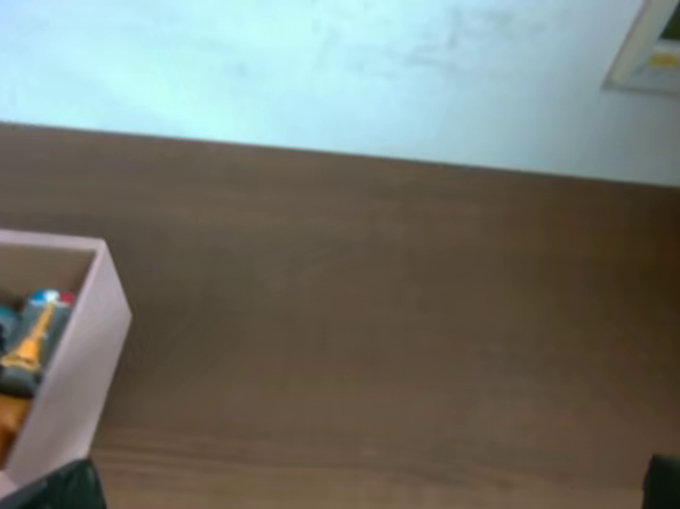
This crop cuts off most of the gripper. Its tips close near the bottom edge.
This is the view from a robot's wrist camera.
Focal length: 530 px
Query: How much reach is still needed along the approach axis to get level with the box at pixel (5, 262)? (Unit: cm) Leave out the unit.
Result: 32.7
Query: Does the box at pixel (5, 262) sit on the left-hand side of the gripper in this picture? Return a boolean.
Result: True
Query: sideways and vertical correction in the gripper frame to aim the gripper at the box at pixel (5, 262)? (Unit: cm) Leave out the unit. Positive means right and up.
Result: [-29.0, -8.5]
